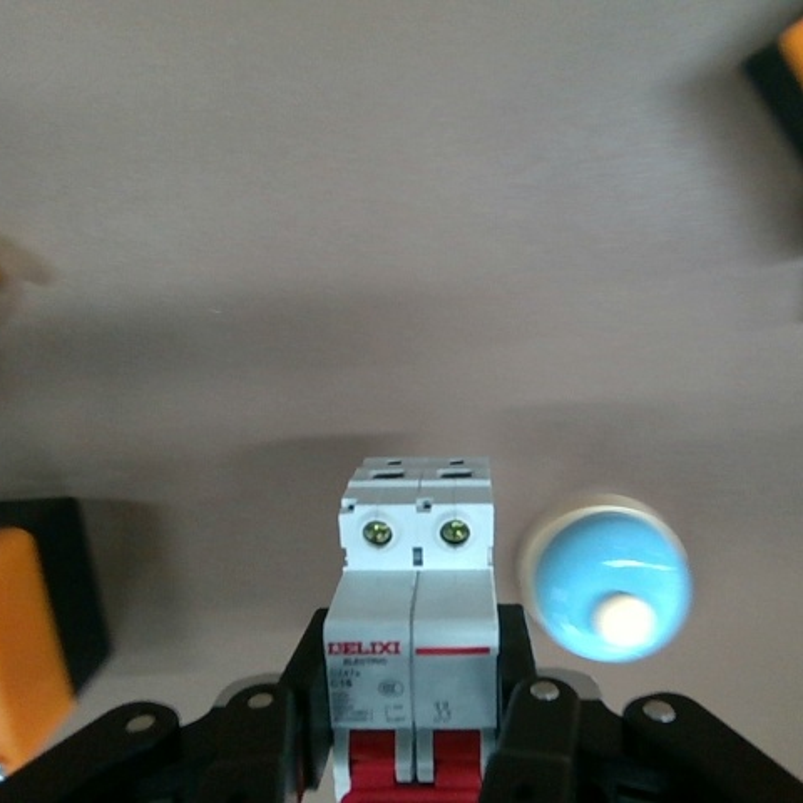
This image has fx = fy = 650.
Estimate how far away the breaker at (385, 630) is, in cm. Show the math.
Physical size ≈ 3.5 cm
Endpoints: (325, 630), (497, 630)
Size in pixels = 497 - 325 = 172 px
Depth = focal length × physical size / size in pixels = 650 × 3.5 / 172 = 13.2 cm
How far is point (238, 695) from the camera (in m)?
0.12
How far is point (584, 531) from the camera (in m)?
0.24
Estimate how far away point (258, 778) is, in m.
0.09
